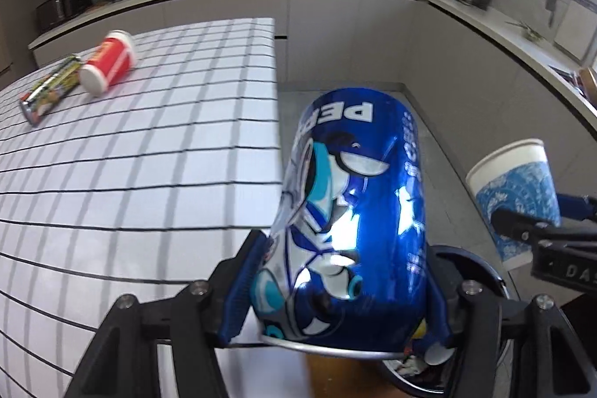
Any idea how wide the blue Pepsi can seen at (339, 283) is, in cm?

That'd be about 5.4 centimetres.

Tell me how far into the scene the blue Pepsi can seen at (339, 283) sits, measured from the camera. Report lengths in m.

That's 0.074 metres.

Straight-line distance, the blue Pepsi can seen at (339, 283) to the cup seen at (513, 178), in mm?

approx 137 millimetres

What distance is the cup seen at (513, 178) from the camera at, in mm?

Depth: 145 millimetres.

